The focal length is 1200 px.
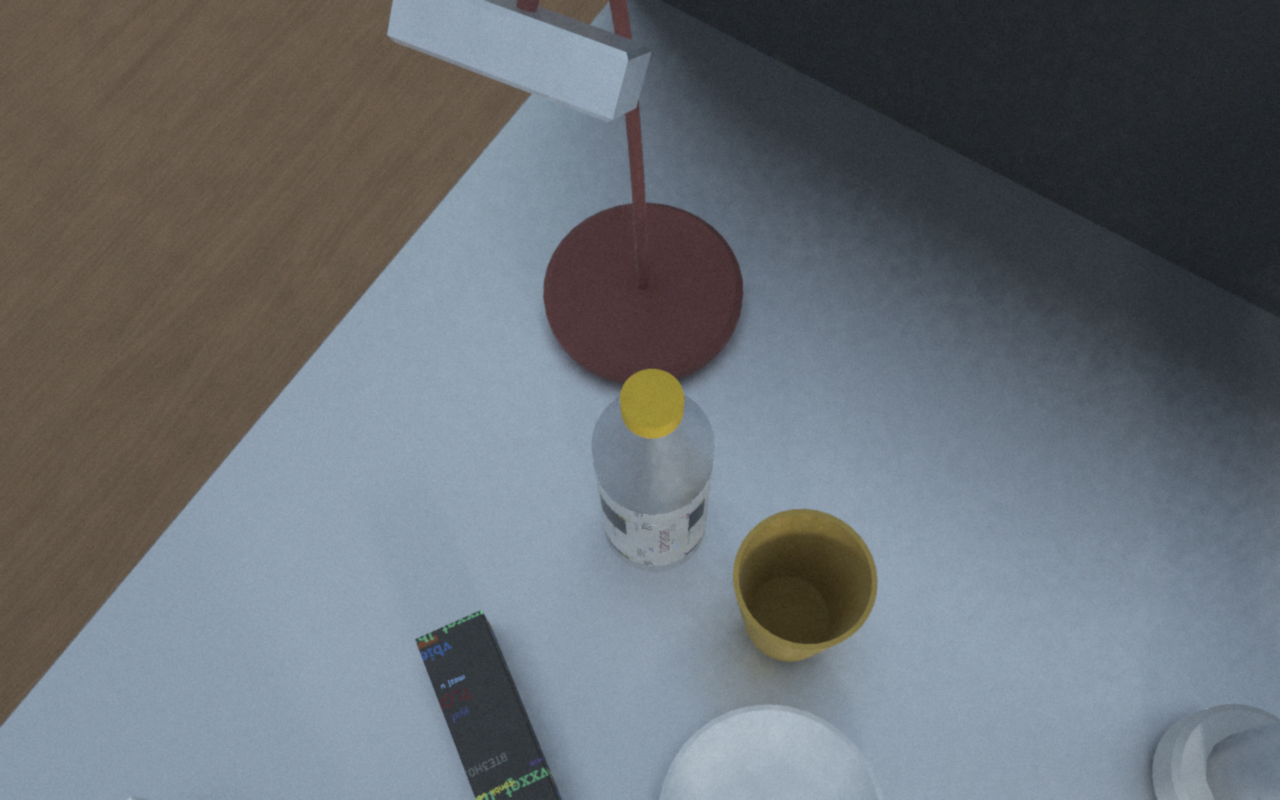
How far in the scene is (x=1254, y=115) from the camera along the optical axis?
0.664 meters

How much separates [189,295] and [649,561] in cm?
104.7

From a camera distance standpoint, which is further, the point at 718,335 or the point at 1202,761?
the point at 718,335

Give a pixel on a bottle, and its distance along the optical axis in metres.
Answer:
(653, 472), 0.585 metres

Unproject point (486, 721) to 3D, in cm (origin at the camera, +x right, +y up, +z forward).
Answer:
(-8.3, -17.4, 65.2)

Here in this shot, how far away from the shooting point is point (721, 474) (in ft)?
2.456

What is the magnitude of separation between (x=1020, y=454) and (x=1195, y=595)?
129mm

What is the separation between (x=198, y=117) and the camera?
5.409 ft

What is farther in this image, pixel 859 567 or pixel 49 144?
pixel 49 144

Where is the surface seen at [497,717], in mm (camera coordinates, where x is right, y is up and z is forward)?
(-77, -172, 652)

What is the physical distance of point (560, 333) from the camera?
77.1 centimetres

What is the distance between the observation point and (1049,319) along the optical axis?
78.6 centimetres

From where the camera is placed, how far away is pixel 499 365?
2.560 ft

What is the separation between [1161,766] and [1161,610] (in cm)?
9.5

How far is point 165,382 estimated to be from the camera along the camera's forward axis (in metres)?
1.495

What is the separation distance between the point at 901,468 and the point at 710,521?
12.4 centimetres

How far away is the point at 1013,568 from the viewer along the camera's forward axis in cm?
72.2

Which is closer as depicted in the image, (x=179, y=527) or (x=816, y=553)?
(x=816, y=553)
